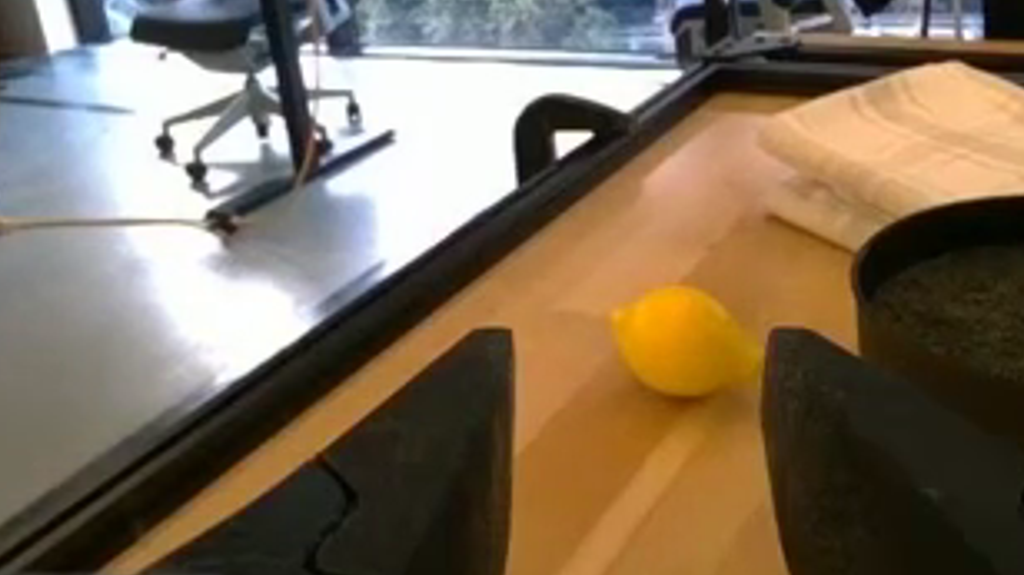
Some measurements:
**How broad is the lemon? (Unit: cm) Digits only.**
4.5

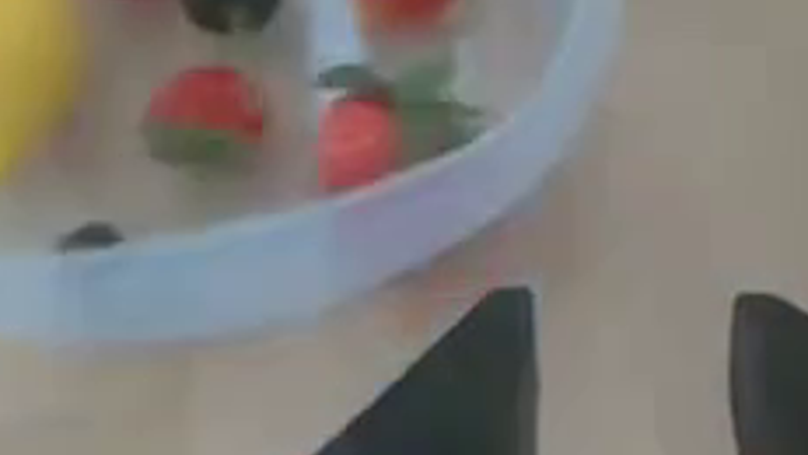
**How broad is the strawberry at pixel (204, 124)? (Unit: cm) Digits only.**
2.7

